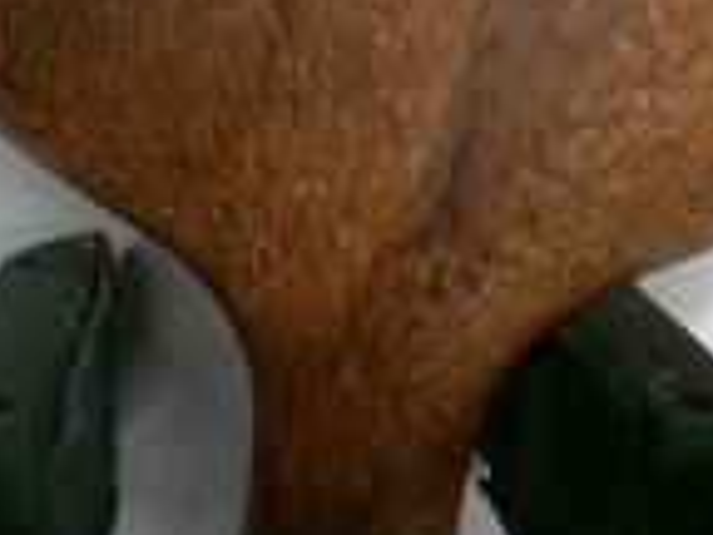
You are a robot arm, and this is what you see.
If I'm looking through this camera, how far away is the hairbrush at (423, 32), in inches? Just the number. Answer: 2.6
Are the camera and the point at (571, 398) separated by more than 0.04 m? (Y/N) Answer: Y
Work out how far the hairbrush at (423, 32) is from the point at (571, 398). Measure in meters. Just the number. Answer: 0.029
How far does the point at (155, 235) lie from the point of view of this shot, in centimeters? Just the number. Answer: 7.0
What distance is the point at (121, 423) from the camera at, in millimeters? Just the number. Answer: 104
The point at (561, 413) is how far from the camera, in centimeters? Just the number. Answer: 8.0
